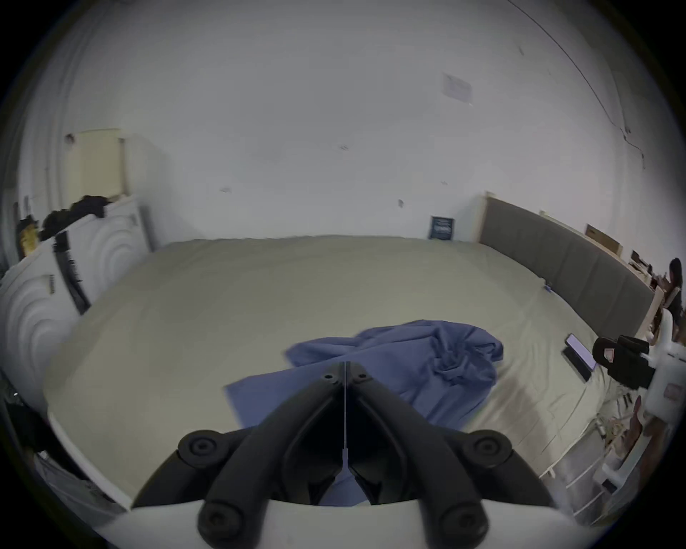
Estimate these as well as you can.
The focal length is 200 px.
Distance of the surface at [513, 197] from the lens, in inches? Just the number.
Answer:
43.7
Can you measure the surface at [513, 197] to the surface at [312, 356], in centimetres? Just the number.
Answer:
170.9
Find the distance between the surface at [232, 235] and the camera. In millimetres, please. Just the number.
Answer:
1090
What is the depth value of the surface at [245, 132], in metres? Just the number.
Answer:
0.820
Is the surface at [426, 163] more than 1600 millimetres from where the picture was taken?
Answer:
no
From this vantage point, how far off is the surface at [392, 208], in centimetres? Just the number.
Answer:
111.3
